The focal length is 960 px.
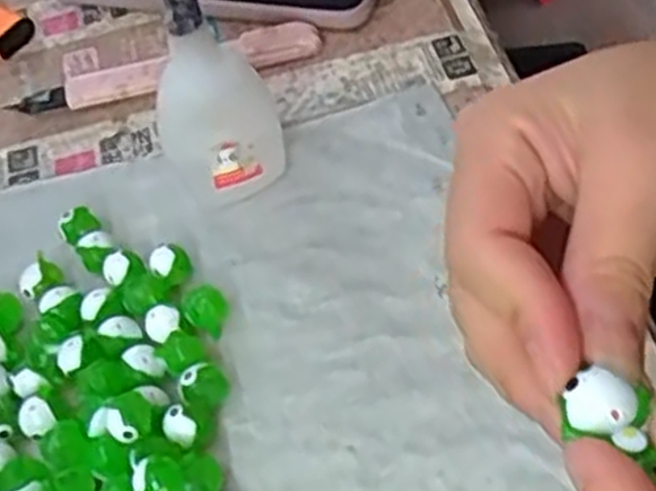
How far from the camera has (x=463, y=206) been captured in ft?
0.698

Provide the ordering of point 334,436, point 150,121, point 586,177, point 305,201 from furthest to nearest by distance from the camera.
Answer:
point 150,121 > point 305,201 > point 334,436 > point 586,177

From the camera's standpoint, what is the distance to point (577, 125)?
0.699ft

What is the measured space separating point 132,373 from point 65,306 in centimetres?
4.2

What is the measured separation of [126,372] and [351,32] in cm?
19.1

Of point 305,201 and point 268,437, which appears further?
point 305,201

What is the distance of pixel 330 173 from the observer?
384 mm

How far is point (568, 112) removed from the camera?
215mm

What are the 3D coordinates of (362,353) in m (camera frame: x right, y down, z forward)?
(0.012, 0.038, 0.335)

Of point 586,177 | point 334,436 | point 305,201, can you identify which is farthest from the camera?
point 305,201

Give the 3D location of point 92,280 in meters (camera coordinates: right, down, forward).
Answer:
(-0.089, 0.013, 0.369)

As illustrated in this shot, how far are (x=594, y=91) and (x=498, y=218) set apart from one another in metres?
0.040

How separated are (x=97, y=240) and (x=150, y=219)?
0.026 metres

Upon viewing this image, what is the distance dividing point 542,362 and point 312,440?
0.457 feet

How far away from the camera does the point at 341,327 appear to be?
0.342m

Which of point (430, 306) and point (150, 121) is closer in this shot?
point (430, 306)

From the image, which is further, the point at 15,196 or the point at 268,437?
the point at 15,196

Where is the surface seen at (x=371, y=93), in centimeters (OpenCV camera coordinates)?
(1.9, -6.5, 41.0)

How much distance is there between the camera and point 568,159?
0.214m

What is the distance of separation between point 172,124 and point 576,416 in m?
0.204

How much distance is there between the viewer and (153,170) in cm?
40.3

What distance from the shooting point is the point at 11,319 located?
0.357 m

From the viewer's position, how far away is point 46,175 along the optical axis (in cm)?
41.0
